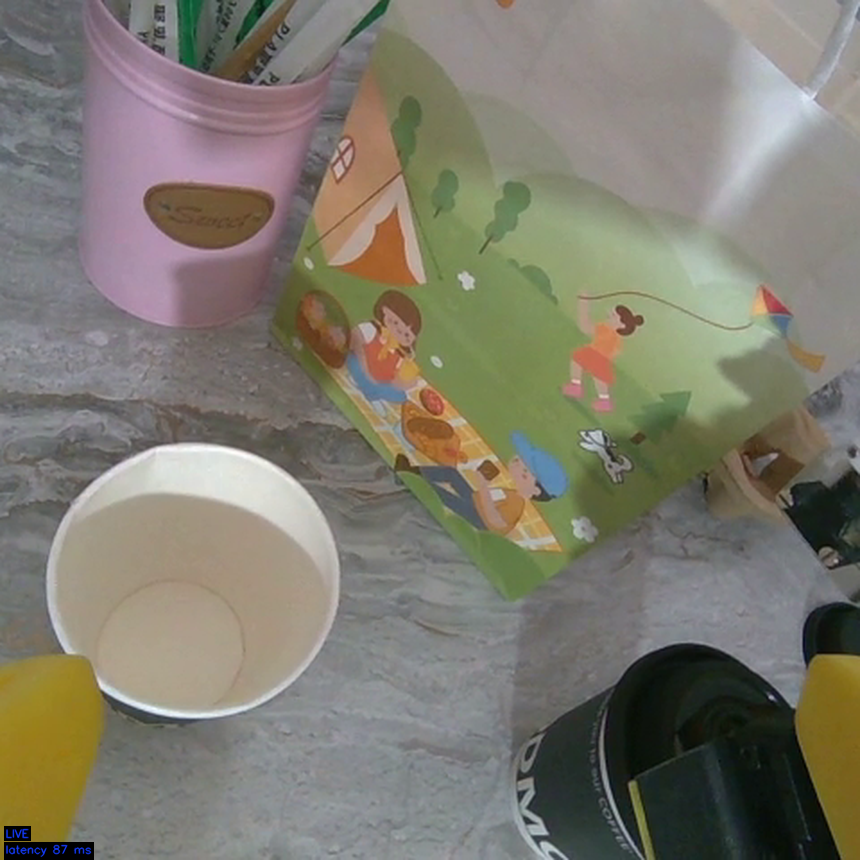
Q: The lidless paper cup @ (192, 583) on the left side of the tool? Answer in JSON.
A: {"result": true}
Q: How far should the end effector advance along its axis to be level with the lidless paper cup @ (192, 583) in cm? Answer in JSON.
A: {"result_cm": 18.5}
